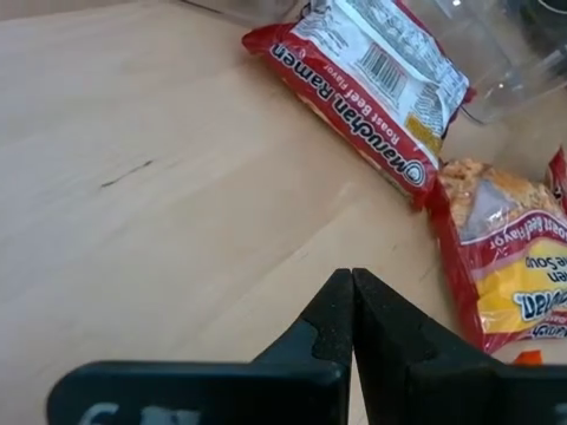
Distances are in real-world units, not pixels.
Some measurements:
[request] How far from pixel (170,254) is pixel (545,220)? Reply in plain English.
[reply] The estimated distance from pixel (170,254) to pixel (545,220) is 0.225 m.
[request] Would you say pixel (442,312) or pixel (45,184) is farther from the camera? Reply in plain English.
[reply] From the camera's viewpoint, the farther of pixel (442,312) and pixel (45,184) is pixel (442,312).
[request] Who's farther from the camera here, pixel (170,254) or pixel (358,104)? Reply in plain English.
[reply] Of the pair pixel (170,254) and pixel (358,104), the one farther out is pixel (358,104).
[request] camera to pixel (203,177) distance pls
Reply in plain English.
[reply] The z-distance from the camera to pixel (203,177) is 0.175 m.
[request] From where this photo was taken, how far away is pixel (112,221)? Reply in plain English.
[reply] Relative to the camera, pixel (112,221) sits at a depth of 0.151 m.
